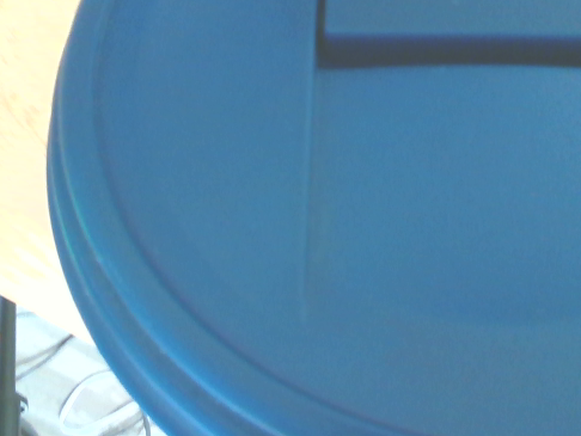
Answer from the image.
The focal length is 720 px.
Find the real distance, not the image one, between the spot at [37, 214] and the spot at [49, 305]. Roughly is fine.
0.07m
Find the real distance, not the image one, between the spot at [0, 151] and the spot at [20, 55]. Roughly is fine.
0.06m
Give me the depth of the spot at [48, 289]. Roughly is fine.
0.45m
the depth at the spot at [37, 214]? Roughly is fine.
0.42m
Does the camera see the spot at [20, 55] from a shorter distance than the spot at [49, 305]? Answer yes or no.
yes
